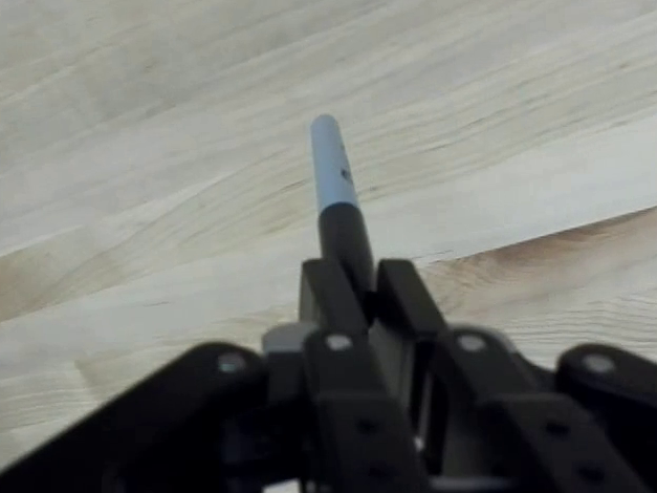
Input: Find the distance between the spot at pixel 615,104 and the camera.
A) 343 millimetres
B) 159 millimetres
C) 1606 millimetres
D) 742 millimetres
Output: A
Input: Which is closer to where the photo was taken from, the spot at pixel 451,65 or the spot at pixel 584,457?
A) the spot at pixel 584,457
B) the spot at pixel 451,65
Output: A
Input: Which one is farther, camera-wise: the spot at pixel 117,315 or the spot at pixel 350,93?
A) the spot at pixel 117,315
B) the spot at pixel 350,93
Output: A
